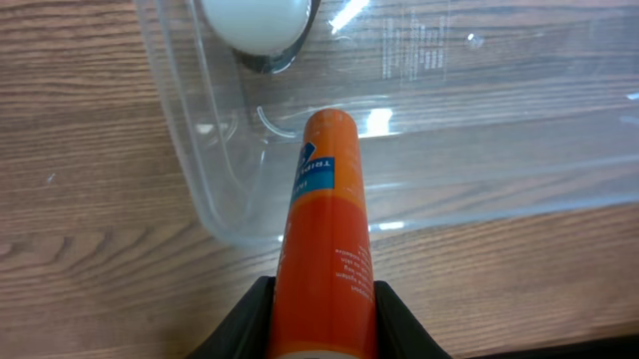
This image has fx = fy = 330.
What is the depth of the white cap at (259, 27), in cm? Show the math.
Real span: about 2.5 cm
Endpoints: (213, 27), (304, 27)
Span in the image = 304 - 213 = 91 px
Distance from the camera = focal length * real span / span in the image = 330 * 2.5 / 91 = 9.1 cm
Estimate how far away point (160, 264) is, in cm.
26.0
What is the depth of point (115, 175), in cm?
22.5
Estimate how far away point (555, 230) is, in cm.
27.7
